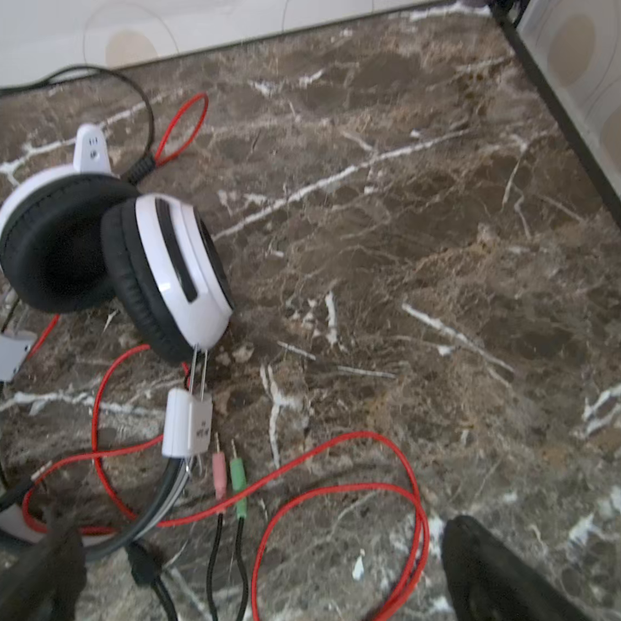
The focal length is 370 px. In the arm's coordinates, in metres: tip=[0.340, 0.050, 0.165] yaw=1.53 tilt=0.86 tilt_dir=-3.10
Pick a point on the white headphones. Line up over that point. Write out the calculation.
White headphones: at (139, 258)
Going straight down, the gripper lands at: (286, 508)
Offset right in the picture ≈ -0.069 m
Offset up in the picture ≈ 0.115 m
Picture right, in the arm's axes = (cos(yaw), sin(yaw)) = (cos(1.53), sin(1.53)) = (0.041, 0.999)
Picture up, in the arm's axes = (-sin(yaw), cos(yaw)) = (-0.999, 0.041)
Move = offset right · picture right + offset up · picture up = -0.069 · (0.041, 0.999) + 0.115 · (-0.999, 0.041) = (-0.118, -0.064) m
Goal = tip + move = (0.340, 0.050) + (-0.118, -0.064) = (0.222, -0.014) m
Length of the move = √((-0.118)² + (-0.064)²) = 0.134 m
Lined up already (within 0.02 m)? 0.134 ≥ 0.02, so no
